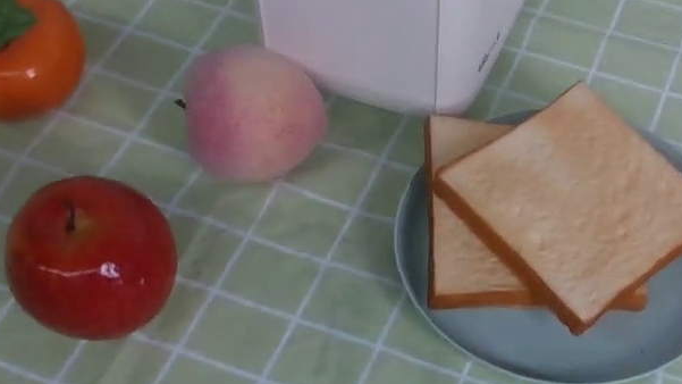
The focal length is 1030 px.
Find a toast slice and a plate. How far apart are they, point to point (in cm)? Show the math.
Toast slice: pixel (571, 198), depth ≈ 54.9 cm
Plate: pixel (520, 340), depth ≈ 54.3 cm
Gap in the image plane ≈ 8.0 cm
Depth gap = 54.9 - 54.3 = 0.6 cm
Total distance = √(gap in the image plane² + depth gap²) = √(8.0² + 0.6²) = 8.0 cm
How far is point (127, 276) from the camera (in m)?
0.498
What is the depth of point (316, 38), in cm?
57.5
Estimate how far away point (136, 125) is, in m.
0.625
